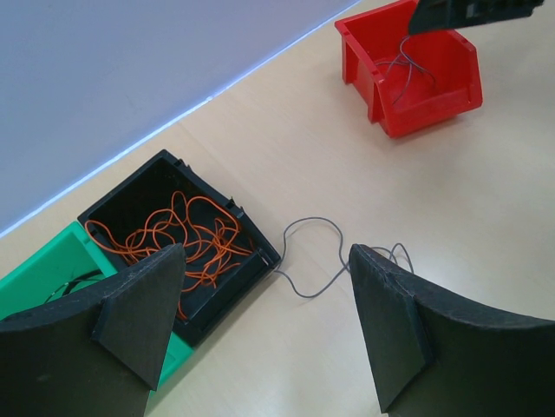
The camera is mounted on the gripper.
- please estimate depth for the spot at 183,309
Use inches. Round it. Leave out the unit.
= 14
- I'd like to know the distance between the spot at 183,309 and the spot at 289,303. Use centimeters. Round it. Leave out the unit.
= 11
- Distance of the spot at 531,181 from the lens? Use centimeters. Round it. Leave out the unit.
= 37
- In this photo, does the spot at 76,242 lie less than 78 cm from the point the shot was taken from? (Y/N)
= Y
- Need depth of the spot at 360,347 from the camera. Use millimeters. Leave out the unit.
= 316
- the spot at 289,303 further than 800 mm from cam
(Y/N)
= N
